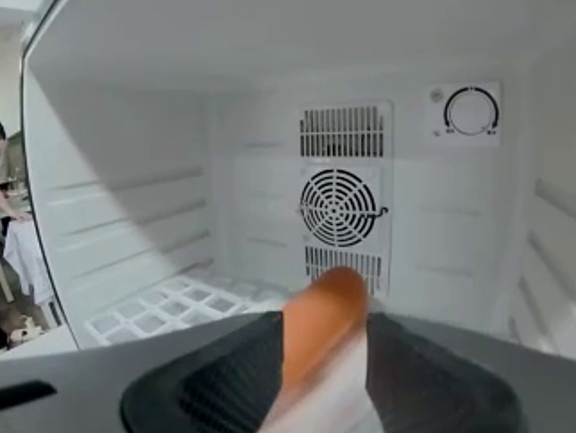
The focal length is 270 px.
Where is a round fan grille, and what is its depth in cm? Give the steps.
Location: (340, 212)
Edges: (309, 178), (366, 235)
Apparent span = √((366 − 309)² + (235 − 178)²) = 81 px
Real span ≈ 8.1 cm
Distance = focal length × real span ÷ apparent span = 270 × 8.1 ÷ 81 = 27.0 cm
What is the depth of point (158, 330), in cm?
19.6
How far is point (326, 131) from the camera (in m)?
0.260
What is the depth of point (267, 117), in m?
0.286
